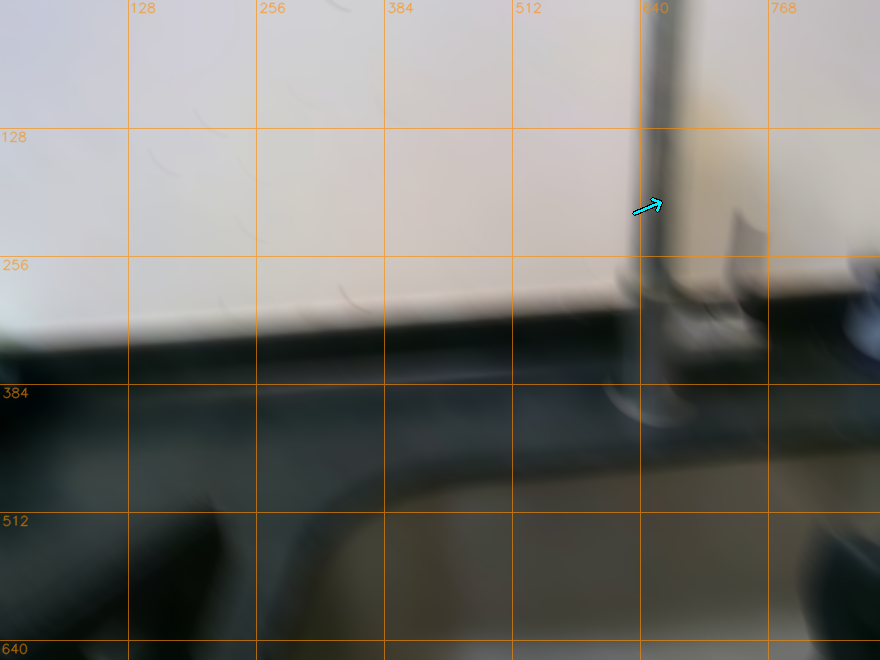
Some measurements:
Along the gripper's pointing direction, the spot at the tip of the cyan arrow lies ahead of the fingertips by 27.7 centimetres.
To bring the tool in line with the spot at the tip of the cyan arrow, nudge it right.
